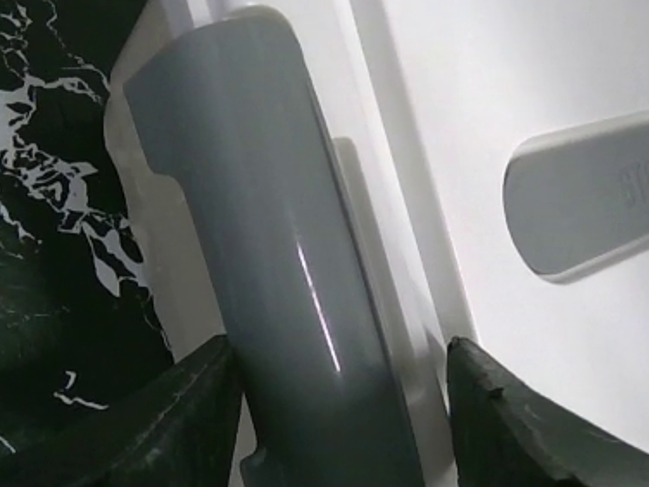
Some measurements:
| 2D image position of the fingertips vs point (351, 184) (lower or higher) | Lower. |
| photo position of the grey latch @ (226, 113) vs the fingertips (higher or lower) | Higher. |
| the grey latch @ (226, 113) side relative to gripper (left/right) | Left. |
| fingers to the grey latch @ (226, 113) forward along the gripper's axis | 1.9 cm. |
